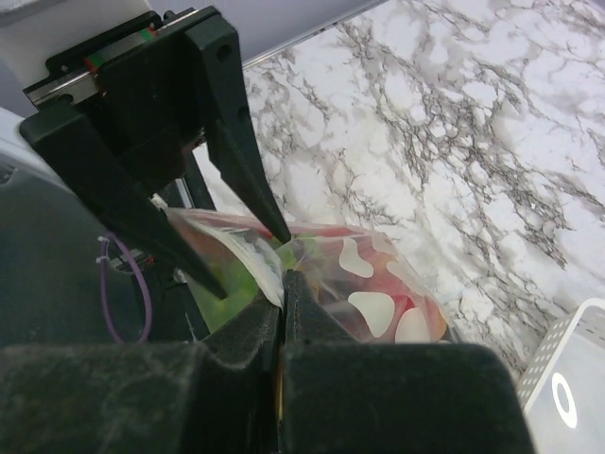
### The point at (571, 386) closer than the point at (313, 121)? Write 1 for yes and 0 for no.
1

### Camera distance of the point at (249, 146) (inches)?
7.5

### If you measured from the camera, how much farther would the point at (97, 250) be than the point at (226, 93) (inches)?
16.0

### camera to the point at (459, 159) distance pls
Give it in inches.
21.4

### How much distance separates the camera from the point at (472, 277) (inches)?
18.8

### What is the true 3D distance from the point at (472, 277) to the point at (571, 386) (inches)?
6.2

